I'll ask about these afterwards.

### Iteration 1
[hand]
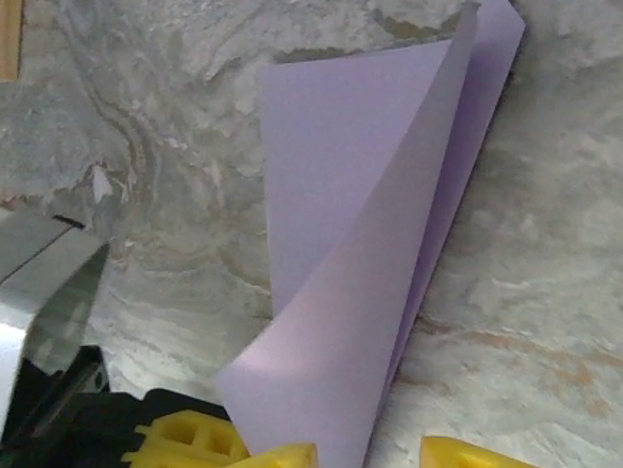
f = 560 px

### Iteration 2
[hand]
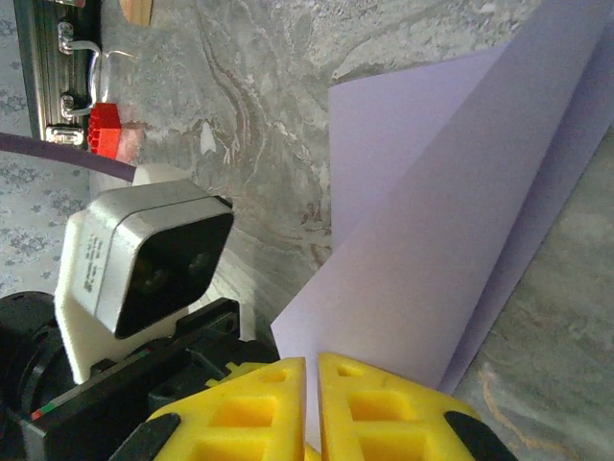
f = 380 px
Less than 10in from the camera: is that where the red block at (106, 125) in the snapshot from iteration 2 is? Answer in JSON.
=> {"answer": false}
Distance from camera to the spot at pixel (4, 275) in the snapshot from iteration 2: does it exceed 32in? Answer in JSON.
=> {"answer": false}
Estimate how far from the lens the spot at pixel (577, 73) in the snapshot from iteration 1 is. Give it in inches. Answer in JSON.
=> {"answer_in": 4.1}
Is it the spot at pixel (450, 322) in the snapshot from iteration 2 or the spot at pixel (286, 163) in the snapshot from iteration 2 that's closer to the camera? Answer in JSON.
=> {"answer": "spot at pixel (450, 322) in the snapshot from iteration 2"}
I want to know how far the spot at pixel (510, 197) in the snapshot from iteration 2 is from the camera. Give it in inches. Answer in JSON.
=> {"answer_in": 2.9}
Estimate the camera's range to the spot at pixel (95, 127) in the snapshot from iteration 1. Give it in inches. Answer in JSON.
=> {"answer_in": 11.1}
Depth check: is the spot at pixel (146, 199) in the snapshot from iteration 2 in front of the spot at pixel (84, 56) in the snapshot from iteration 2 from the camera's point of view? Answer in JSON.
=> {"answer": true}
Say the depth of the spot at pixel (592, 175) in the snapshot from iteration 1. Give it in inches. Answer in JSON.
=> {"answer_in": 4.1}
